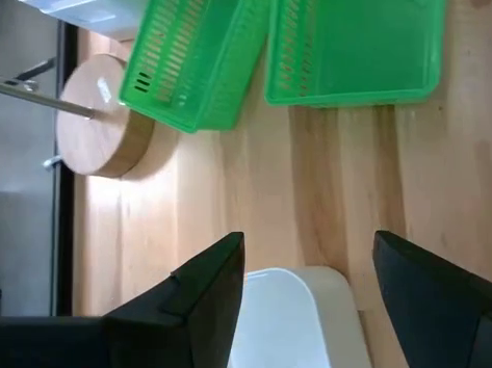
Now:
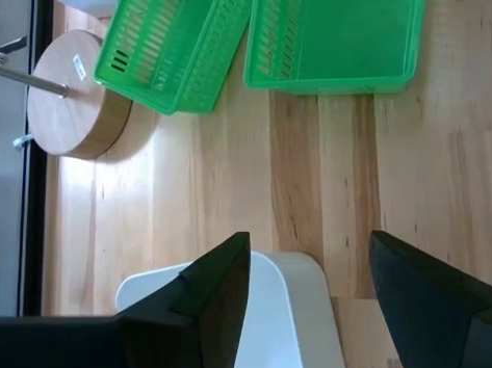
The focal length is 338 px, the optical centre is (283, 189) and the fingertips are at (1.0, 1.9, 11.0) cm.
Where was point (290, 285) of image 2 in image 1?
[318, 299]
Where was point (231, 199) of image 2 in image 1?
[254, 214]
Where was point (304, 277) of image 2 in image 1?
[330, 290]
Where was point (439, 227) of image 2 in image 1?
[468, 239]
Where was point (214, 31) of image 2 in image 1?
[233, 50]
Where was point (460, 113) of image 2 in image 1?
[485, 122]
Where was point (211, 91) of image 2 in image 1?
[231, 108]
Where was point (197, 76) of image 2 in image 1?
[217, 94]
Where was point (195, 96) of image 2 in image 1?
[215, 113]
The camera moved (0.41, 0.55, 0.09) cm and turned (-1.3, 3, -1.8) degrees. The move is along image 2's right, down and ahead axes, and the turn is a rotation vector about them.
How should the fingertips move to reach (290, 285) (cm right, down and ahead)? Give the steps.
Match in image 1: (318, 299)
Lens distortion: small
With the camera's turn undone = (318, 299) rotated by (1.3, -3, 1.8) degrees = (297, 291)
Shift in x = 297 - 290 = 7 px, too small to triangulate
Depth ≈ 19.8 cm
Right of the camera = (x - centre x) · depth / focal length = (290 - 283) · 19.8 / 338 = 0.4 cm
Down from the camera = (y - centre y) · depth / focal length = (285 - 189) · 19.8 / 338 = 5.6 cm
Offset = (right, down, depth) - fingertips = (0.4, 5.6, 19.8) - (1.0, 1.9, 11.0) = (-0.6, 3.7, 8.8) cm
Would closing now pinch that exact spot? no
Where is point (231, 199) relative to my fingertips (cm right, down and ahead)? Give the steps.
Match in image 1: (254, 214)
Lens distortion: small
With the camera's turn undone = (254, 214) rotated by (1.3, -3, 1.8) degrees = (235, 205)
Shift in y = 205 - 199 = 6 px, too small to triangulate
Depth ≈ 30.4 cm
Right of the camera = (x - centre x) · depth / focal length = (231 - 283) · 30.4 / 338 = -4.7 cm
Down from the camera = (y - centre y) · depth / focal length = (199 - 189) · 30.4 / 338 = 0.9 cm
Offset = (right, down, depth) - fingertips = (-4.7, 0.9, 30.4) - (1.0, 1.9, 11.0) = (-5.7, -1.0, 19.4) cm
Would closing now pinch that exact spot? no
